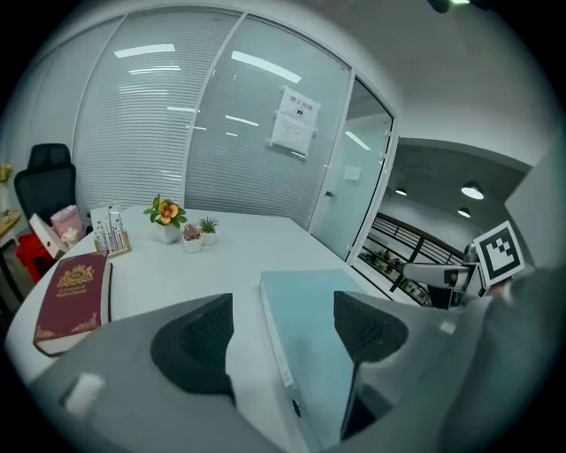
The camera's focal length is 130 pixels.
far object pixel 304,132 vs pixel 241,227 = pixel 304,132
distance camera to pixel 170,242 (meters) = 0.35
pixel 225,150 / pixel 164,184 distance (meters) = 0.46
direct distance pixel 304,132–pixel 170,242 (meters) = 1.08
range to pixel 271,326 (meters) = 0.18
